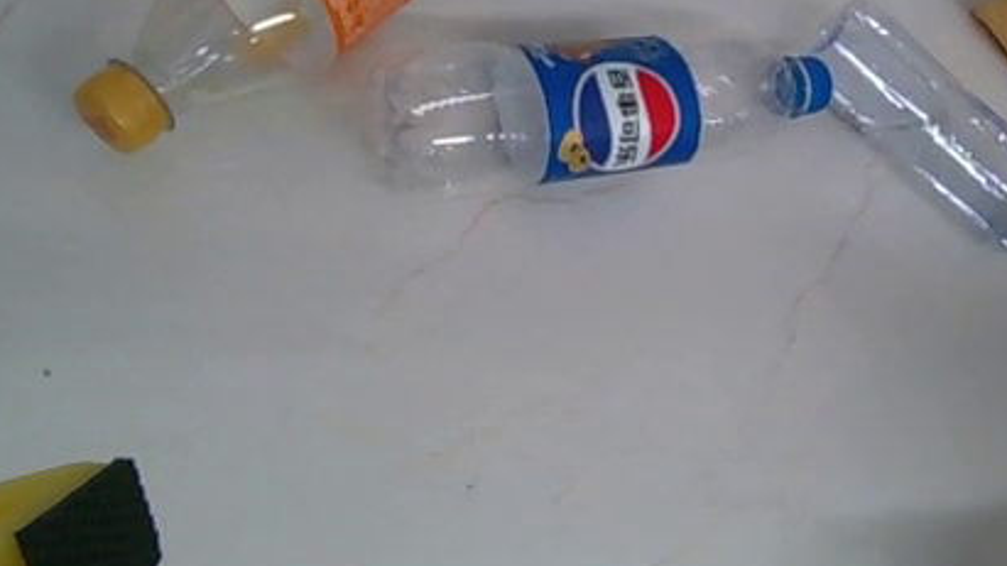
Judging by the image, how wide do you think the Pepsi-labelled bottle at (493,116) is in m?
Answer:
About 0.060 m.
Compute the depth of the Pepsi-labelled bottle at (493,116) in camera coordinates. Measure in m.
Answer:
I'd estimate 0.399 m.
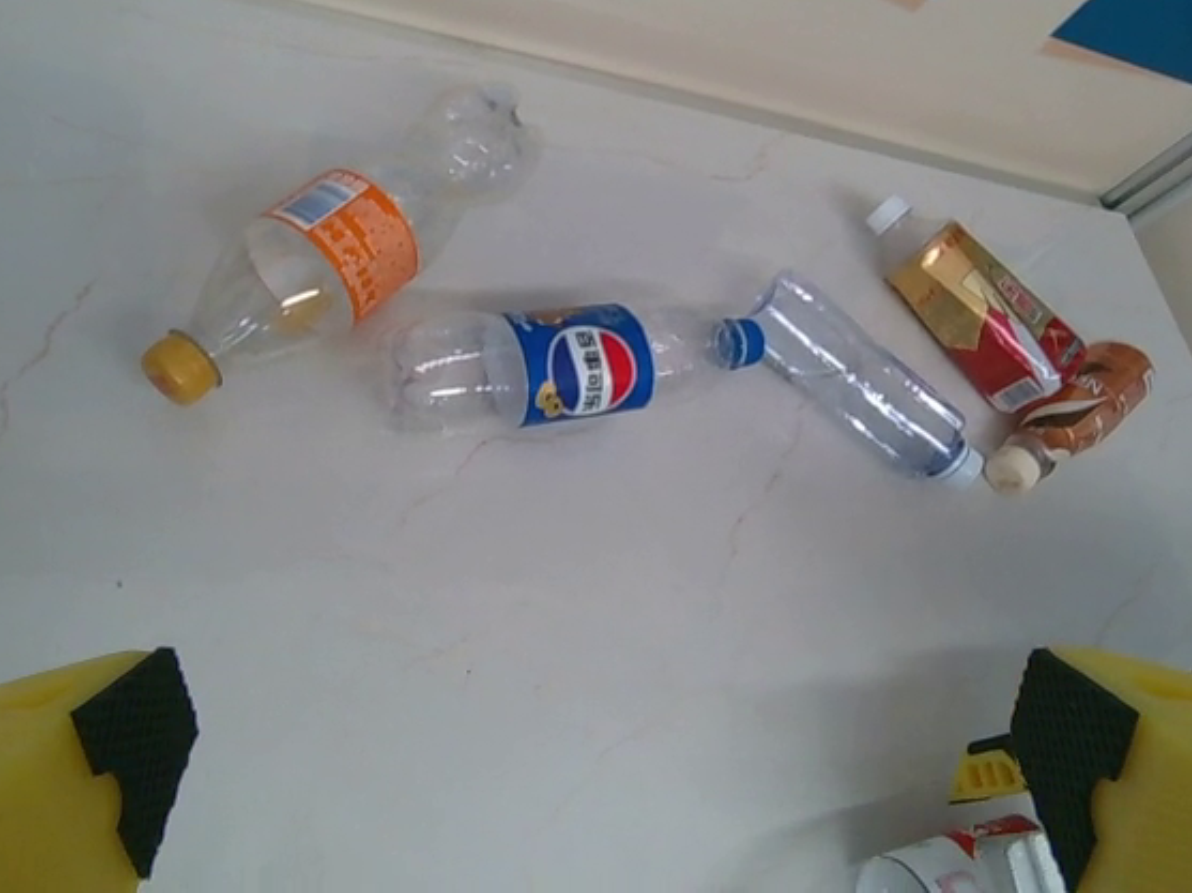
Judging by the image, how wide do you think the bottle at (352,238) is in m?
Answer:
About 0.066 m.
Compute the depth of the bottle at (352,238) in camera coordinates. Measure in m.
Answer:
I'd estimate 0.400 m.
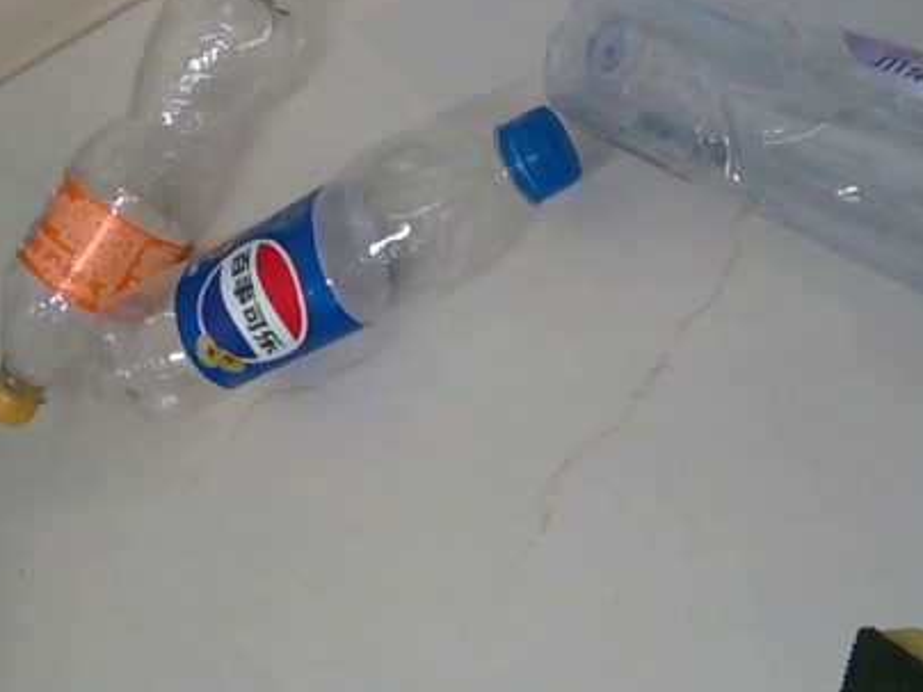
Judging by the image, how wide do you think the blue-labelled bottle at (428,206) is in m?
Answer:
About 0.055 m.
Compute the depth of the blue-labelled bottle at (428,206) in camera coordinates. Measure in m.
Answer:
I'd estimate 0.338 m.
